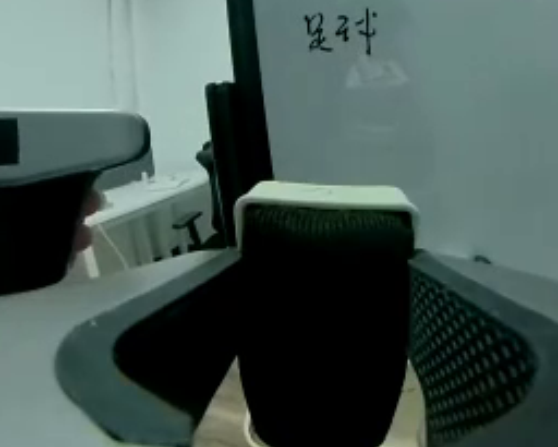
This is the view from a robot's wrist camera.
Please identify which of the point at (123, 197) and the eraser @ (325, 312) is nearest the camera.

the eraser @ (325, 312)

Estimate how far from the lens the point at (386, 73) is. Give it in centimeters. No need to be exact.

about 18 centimeters

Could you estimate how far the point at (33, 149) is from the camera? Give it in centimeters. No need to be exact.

about 12 centimeters

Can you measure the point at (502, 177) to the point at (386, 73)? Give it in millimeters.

about 99 millimeters

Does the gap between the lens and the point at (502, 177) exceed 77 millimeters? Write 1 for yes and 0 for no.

1

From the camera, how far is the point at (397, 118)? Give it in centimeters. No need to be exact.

about 19 centimeters

